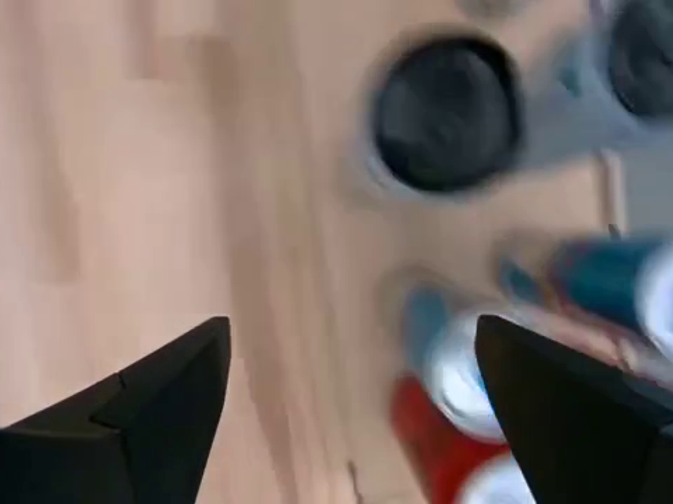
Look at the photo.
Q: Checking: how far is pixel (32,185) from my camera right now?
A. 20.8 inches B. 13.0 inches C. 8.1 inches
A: B
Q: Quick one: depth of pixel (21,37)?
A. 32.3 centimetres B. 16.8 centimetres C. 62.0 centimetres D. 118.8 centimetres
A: A
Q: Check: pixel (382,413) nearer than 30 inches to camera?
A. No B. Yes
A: B
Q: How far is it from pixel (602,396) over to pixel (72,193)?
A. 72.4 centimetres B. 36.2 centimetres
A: B
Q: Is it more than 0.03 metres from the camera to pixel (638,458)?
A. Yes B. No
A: A
